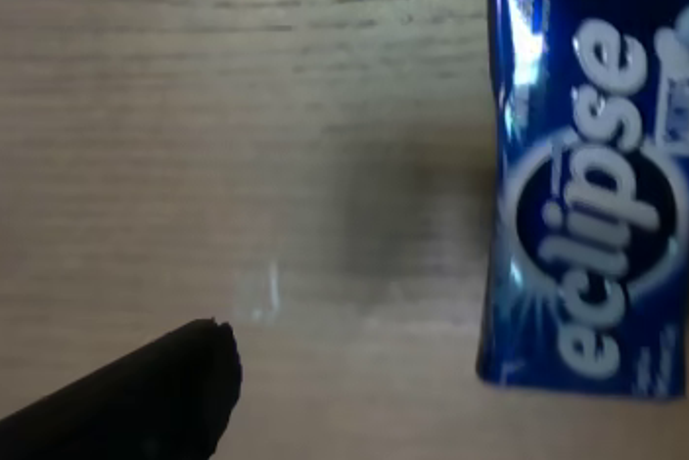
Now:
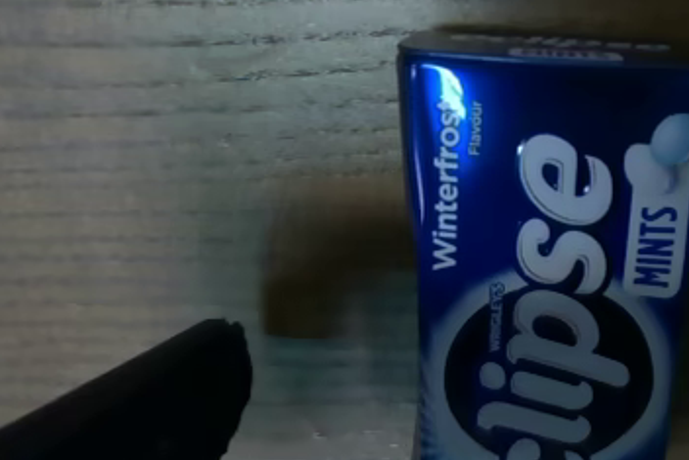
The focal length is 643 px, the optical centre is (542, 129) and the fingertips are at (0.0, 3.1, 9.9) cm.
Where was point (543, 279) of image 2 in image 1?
[592, 135]
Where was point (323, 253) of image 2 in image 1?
[419, 140]
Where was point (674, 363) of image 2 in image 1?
out of view
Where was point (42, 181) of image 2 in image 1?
[204, 81]
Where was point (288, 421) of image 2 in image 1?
[380, 286]
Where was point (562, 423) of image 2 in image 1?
[605, 256]
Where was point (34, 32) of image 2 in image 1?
out of view
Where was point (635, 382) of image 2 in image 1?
[663, 225]
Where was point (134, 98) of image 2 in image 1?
[275, 16]
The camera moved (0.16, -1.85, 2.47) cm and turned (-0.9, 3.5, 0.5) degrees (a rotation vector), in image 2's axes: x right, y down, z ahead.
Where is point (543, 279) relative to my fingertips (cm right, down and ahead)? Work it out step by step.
Match in image 1: (592, 135)
Lens distortion: small
Corrected for the turn = (592, 135) rotated by (0.9, -3.5, -0.5) degrees = (553, 125)
Shift in y = 125 - 279 = -154 px
Pixels from centre = 125 - 129 = -4 px
Depth = (focal length · move down - pixels from centre · move ahead) / shift = (643 · (-1.85) - (-4) · 2.47) / (-154) = (-1189.55 - (-9.88)) / (-154) = -1179.67 / (-154) = 7.7 cm
Right of the camera = (x - centre x) · depth / focal length = (543 - 542) · 7.7 / 643 = 0.0 cm
Down from the camera = (y - centre y) · depth / focal length = (279 - 129) · 7.7 / 643 = 1.8 cm
Offset = (right, down, depth) - fingertips = (0.0, 1.8, 7.7) - (0.0, 3.1, 9.9) = (0.0, -1.3, -2.2) cm
Between the fingers? no
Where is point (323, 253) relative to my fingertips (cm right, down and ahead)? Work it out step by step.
Match in image 1: (419, 140)
Lens distortion: small
Corrected for the turn = (419, 140) rotated by (0.9, -3.5, -0.5) degrees = (378, 131)
Shift in y = 131 - 253 = -122 px
Pixels from centre = 131 - 129 = 2 px
Depth = (focal length · move down - pixels from centre · move ahead) / shift = (643 · (-1.85) - 2 · 2.47) / (-122) = (-1189.55 - 4.94) / (-122) = -1194.49 / (-122) = 9.8 cm
Right of the camera = (x - centre x) · depth / focal length = (323 - 542) · 9.8 / 643 = -3.3 cm
Down from the camera = (y - centre y) · depth / focal length = (253 - 129) · 9.8 / 643 = 1.9 cm
Offset = (right, down, depth) - fingertips = (-3.3, 1.9, 9.8) - (0.0, 3.1, 9.9) = (-3.3, -1.2, -0.1) cm
Between the fingers? maybe
